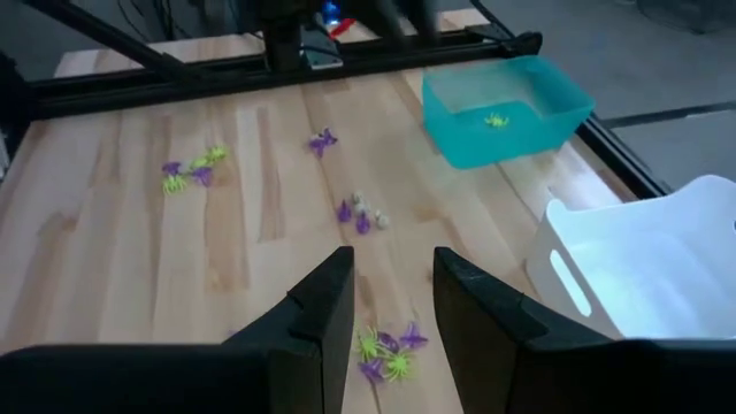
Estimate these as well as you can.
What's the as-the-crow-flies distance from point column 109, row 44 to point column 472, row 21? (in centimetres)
Somewhere around 60.6 cm.

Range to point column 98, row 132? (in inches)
I'd say 19.7 in.

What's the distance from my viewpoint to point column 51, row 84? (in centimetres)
Depth: 52.5 cm.

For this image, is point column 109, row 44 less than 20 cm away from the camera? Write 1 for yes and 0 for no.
0

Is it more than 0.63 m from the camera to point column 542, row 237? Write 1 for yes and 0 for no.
0

